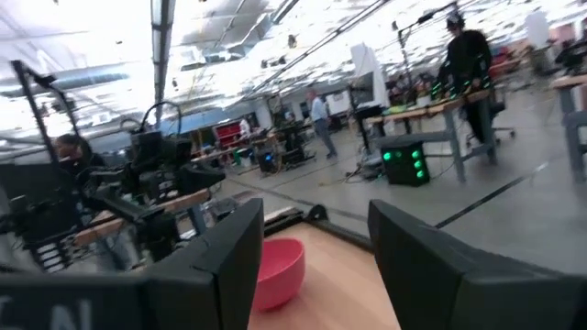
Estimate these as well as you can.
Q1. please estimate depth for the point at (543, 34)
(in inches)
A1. 171.0

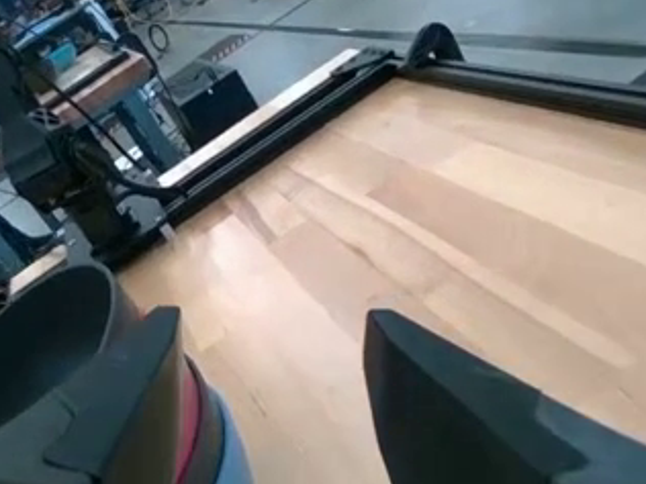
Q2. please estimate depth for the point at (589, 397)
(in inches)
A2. 12.9

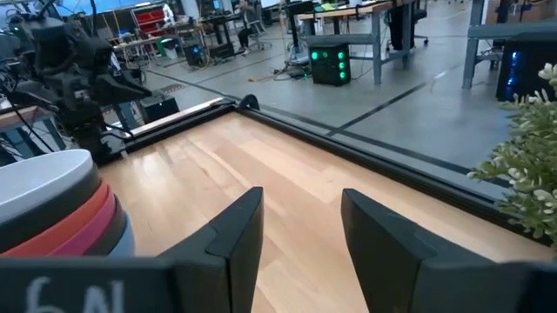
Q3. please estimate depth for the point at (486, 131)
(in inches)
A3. 80.0

